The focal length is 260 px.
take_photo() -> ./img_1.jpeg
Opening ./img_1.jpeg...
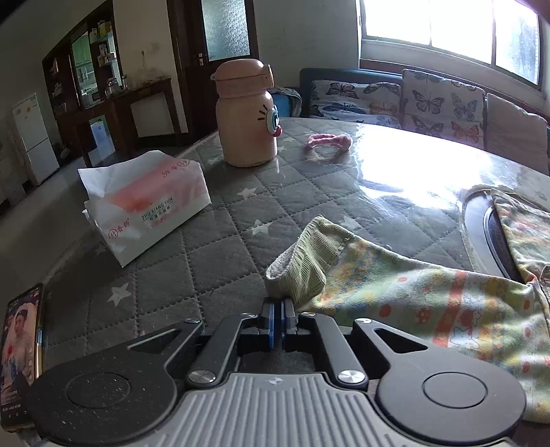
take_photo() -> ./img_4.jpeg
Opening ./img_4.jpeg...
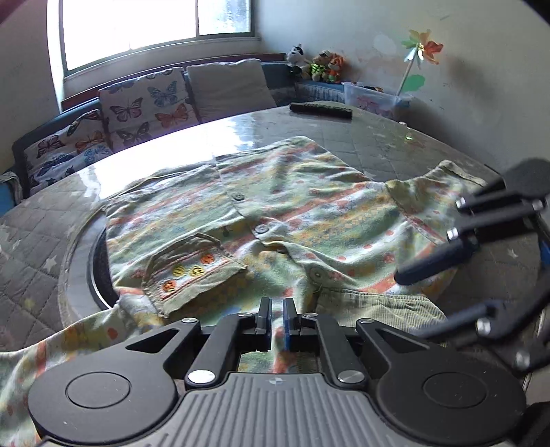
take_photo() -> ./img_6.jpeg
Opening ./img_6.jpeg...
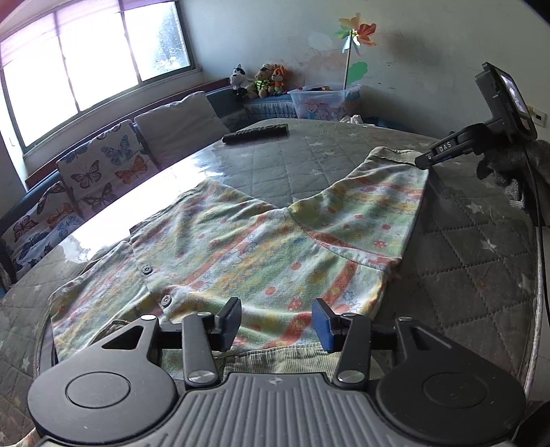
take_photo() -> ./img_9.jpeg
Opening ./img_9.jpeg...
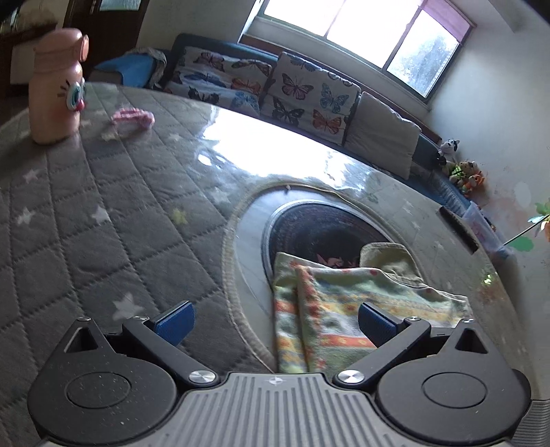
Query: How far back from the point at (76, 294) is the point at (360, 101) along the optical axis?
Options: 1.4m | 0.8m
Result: 1.4m
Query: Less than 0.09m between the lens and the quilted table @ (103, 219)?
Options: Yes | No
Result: No
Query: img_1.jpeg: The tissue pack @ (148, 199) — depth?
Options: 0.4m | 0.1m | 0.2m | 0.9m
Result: 0.2m
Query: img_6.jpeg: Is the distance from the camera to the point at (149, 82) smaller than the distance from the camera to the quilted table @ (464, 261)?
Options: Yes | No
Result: No
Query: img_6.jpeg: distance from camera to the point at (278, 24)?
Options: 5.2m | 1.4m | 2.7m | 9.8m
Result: 1.4m
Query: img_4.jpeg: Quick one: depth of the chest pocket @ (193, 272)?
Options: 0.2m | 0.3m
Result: 0.2m
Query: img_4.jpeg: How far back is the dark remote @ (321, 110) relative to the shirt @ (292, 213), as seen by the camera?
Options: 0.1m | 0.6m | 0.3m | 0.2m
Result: 0.3m
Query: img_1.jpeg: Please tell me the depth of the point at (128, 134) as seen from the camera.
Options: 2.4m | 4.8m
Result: 2.4m
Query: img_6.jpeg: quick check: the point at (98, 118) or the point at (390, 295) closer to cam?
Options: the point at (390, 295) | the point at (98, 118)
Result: the point at (390, 295)
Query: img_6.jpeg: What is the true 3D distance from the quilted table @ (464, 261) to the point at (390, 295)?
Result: 0.1m
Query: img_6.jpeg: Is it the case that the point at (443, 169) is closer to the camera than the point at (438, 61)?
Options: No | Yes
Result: Yes
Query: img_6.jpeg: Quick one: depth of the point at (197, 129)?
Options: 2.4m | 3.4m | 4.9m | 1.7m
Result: 1.7m
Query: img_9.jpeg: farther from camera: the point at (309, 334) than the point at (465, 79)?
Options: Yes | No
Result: No
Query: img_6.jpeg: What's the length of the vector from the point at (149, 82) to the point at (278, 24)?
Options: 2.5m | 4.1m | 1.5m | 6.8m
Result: 1.5m
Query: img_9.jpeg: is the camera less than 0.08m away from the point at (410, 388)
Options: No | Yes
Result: Yes
